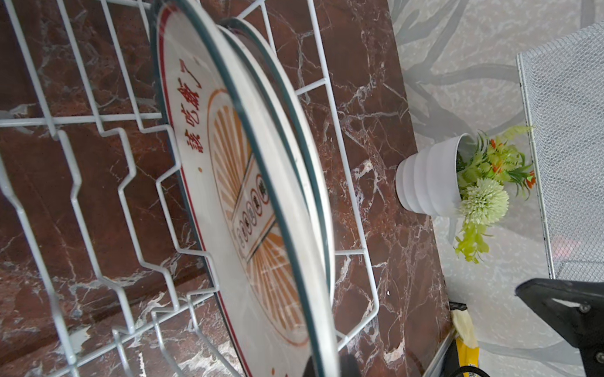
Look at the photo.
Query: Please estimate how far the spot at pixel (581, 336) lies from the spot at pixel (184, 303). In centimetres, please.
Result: 29.6 centimetres
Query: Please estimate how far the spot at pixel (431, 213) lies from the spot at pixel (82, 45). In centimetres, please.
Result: 46.6 centimetres
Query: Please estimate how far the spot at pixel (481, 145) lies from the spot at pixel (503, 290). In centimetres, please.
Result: 34.2 centimetres
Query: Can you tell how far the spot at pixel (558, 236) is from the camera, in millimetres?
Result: 467 millimetres
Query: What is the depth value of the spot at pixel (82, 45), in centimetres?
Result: 24.8 centimetres
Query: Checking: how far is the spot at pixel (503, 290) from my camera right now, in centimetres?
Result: 58.3 centimetres
